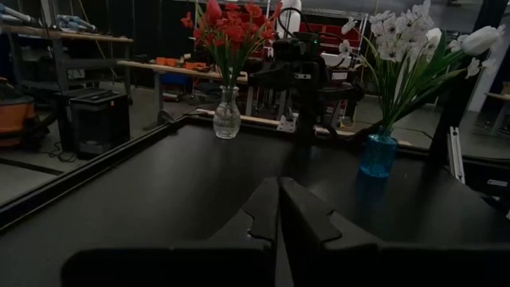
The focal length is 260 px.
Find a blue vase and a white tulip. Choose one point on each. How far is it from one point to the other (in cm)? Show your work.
Blue vase: at (381, 144), depth ≈ 55.5 cm
White tulip: at (486, 37), depth ≈ 38.5 cm
Gap in the image plane ≈ 17.9 cm
Depth gap = 55.5 - 38.5 = 17.0 cm
Straight-line distance = sqrt(gap in the image plane^2 + depth gap^2) = sqrt(17.9^2 + 17.0^2) = 24.7 cm
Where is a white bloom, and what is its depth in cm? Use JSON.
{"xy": [473, 68], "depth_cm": 48.9}
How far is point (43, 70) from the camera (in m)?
3.082
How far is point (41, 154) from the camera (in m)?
2.227
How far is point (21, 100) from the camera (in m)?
2.189
